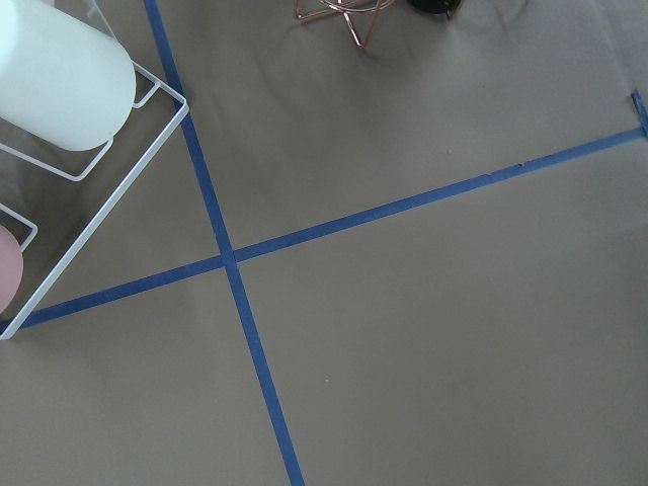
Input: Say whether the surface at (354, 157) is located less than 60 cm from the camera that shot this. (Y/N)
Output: Y
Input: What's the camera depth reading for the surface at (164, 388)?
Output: ~36 cm
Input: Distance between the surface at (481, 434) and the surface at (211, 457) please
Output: ~22 cm
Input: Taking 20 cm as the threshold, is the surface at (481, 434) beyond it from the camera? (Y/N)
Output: Y
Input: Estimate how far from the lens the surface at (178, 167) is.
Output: ~38 cm
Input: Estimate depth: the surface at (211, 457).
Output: ~36 cm
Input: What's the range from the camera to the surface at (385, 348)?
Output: ~39 cm
